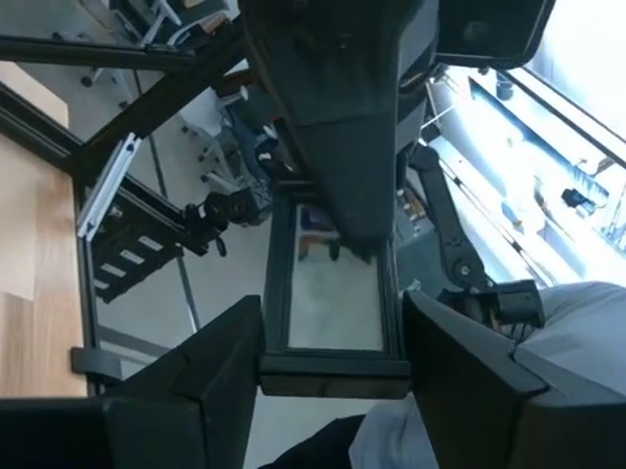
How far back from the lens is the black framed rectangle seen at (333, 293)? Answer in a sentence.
The depth of the black framed rectangle seen at (333, 293) is 10.4 cm.

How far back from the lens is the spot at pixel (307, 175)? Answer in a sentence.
The depth of the spot at pixel (307, 175) is 11.5 cm.

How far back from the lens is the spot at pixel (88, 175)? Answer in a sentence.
The depth of the spot at pixel (88, 175) is 58.0 cm.

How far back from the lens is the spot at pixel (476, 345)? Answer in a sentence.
The depth of the spot at pixel (476, 345) is 7.5 cm.

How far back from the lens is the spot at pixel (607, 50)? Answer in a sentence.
The depth of the spot at pixel (607, 50) is 262.2 cm.

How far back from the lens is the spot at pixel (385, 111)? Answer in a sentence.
The depth of the spot at pixel (385, 111) is 11.0 cm.

